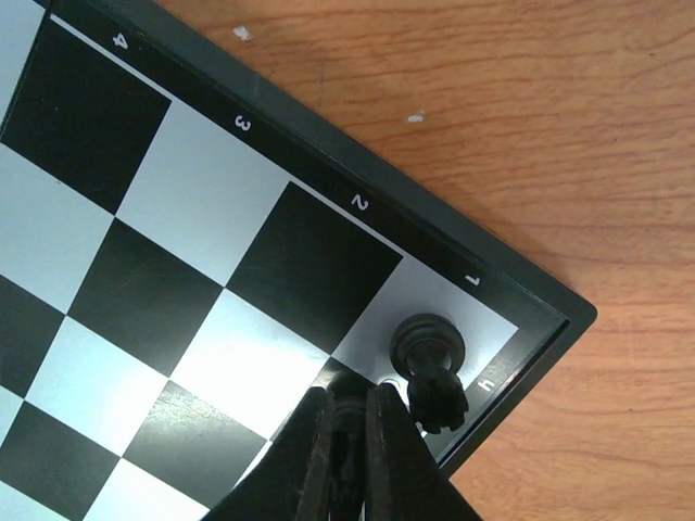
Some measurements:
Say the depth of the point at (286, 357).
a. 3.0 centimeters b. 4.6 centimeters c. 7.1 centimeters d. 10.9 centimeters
d
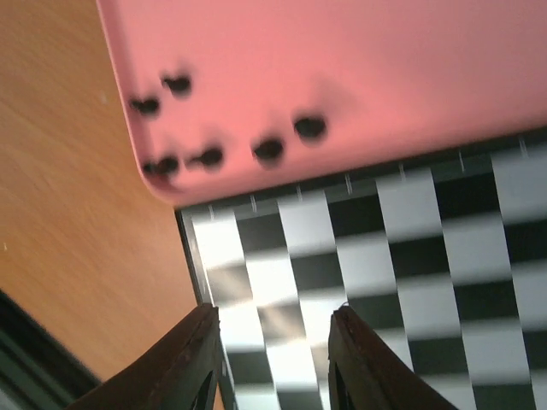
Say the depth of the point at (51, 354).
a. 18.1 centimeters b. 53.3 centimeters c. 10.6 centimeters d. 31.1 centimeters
d
